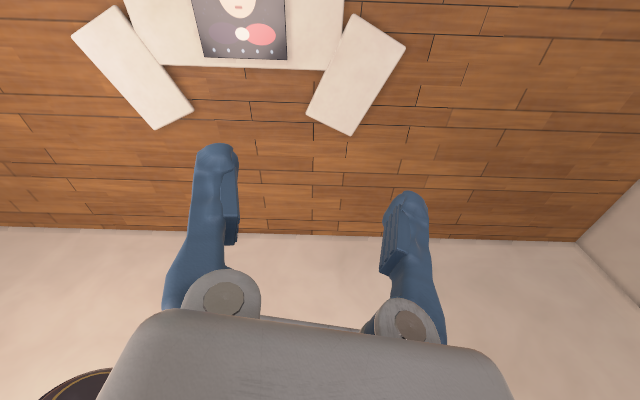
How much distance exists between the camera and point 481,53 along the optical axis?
1.104 metres

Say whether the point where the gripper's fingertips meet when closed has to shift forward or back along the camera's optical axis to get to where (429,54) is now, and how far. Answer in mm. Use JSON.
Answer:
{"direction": "forward", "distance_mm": 986}

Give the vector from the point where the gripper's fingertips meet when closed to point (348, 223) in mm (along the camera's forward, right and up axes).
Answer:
(1656, 200, -171)

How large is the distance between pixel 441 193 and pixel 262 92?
3.941 feet

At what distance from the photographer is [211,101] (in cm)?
125.0

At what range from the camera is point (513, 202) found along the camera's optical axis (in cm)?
164.0

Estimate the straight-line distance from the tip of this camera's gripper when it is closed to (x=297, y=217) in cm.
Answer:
163.7

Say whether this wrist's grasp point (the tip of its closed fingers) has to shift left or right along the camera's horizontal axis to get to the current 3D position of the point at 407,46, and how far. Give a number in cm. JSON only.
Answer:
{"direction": "right", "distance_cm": 37.6}

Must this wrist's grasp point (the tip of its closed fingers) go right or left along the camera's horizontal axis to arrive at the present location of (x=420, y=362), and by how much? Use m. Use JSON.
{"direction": "right", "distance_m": 0.020}

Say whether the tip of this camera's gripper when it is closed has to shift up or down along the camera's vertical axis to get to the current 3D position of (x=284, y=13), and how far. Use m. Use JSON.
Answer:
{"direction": "up", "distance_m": 0.724}

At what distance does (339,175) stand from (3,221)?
2393 millimetres

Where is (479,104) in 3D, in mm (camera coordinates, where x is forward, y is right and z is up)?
(1244, 778, 466)

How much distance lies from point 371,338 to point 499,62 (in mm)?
1473

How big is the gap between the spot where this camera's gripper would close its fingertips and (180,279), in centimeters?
7.3

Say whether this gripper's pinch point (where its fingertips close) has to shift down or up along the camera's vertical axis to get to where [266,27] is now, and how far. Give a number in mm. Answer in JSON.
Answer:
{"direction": "up", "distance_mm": 690}

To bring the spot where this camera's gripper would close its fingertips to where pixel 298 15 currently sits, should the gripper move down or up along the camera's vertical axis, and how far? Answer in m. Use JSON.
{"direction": "up", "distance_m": 0.725}

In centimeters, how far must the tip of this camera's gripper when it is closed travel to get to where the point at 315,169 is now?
138.4

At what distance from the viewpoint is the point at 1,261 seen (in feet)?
5.290

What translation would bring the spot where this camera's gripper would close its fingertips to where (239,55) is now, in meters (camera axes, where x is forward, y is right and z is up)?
(0.972, -0.344, 0.614)

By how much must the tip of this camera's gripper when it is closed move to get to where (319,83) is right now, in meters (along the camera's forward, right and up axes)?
(1.051, -0.001, 0.529)
